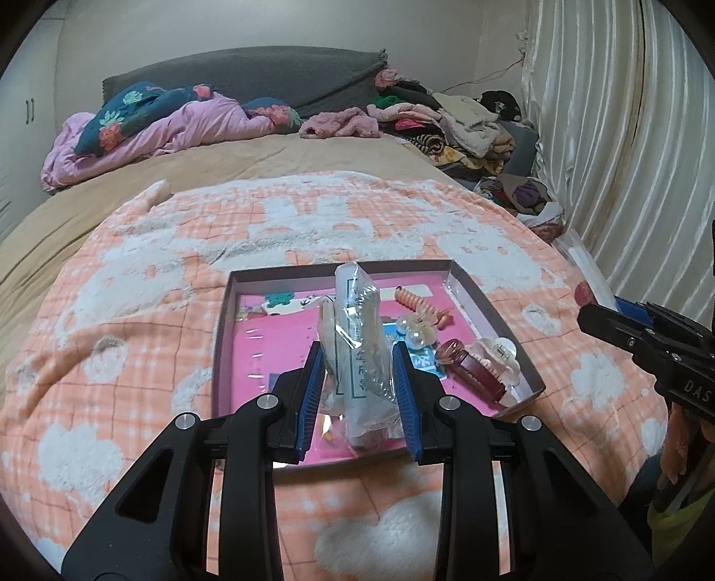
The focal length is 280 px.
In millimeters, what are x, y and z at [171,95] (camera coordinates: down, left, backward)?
(-973, 955, -924)

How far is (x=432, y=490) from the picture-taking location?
17.6 cm

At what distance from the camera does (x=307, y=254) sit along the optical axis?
40.9 centimetres

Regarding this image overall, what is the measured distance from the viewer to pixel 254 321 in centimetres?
29.5

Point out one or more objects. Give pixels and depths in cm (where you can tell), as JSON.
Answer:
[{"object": "coiled orange hair tie", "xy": [414, 302]}, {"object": "orange checked blanket", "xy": [134, 313], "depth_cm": 26.6}, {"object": "pearl clip", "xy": [416, 333], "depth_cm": 28.1}, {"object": "tray", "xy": [224, 340], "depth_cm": 24.4}, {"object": "crumpled clear bag", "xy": [358, 340]}, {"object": "dark red clip", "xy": [469, 369], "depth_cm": 24.1}]

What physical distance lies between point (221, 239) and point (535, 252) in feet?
2.033

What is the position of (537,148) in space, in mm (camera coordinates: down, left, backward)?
(-943, -1255, -1430)

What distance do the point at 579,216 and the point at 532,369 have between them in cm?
158.1

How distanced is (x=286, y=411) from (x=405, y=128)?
1.684 meters

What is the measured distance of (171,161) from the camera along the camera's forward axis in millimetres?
856

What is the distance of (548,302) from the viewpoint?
0.381 metres

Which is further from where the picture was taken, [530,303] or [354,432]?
[530,303]

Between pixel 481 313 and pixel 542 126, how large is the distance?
72.46 inches

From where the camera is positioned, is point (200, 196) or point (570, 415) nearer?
point (570, 415)

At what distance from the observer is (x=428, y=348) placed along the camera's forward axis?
0.958 feet

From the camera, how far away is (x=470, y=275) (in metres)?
0.418

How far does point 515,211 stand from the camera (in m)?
1.310

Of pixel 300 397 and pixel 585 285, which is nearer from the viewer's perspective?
pixel 300 397
